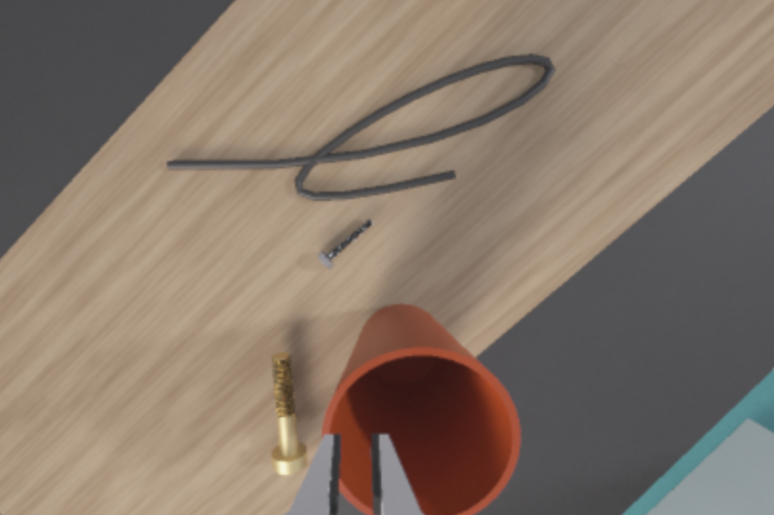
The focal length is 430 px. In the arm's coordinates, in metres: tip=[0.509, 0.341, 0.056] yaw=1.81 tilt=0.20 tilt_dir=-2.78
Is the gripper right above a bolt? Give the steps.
Bolt: at (341, 246)
Spot straight below the gripper: (361, 343)
Error right in the picture: about -0.013 m
Error up in the picture: about 0.052 m
Picture right, in the arm's axes = (cos(yaw), sin(yaw)) = (cos(1.81), sin(1.81)) = (-0.237, 0.972)
Picture up, in the arm's axes = (-sin(yaw), cos(yaw)) = (-0.972, -0.237)
Move = error right * picture right + error up * picture up = -0.013 * (-0.237, 0.972) + 0.052 * (-0.972, -0.237) = (-0.047, -0.025) m
Goal = tip + move = (0.509, 0.341) + (-0.047, -0.025) = (0.462, 0.316) m
Distance to move = sqrt((-0.047)^2 + (-0.025)^2) = 0.053 m
Lined up (within 0.02 m)? 0.053 >= 0.02, so no
